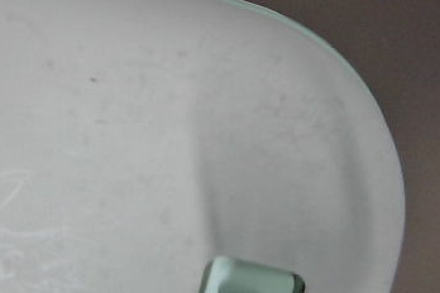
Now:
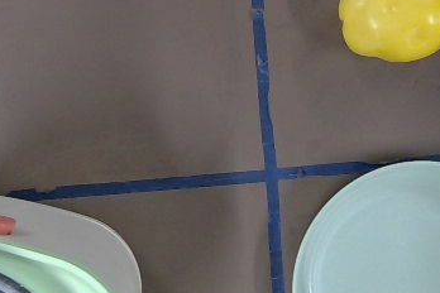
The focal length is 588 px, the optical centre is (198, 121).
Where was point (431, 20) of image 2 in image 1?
out of view
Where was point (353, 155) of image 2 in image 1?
out of view
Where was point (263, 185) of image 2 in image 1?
out of view
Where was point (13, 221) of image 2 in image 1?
out of view
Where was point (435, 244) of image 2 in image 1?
out of view
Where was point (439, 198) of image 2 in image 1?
out of view
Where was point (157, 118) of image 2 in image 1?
out of view
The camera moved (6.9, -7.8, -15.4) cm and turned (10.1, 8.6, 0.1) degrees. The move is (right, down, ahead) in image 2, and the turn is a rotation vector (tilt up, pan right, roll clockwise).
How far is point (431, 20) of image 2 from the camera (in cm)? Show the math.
Same point in image 1: out of view, so can't triangulate
Depth by eye ≈ 42.9 cm
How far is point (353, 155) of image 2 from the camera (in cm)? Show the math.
Same point in image 1: out of view, so can't triangulate
Depth by eye ≈ 47.9 cm
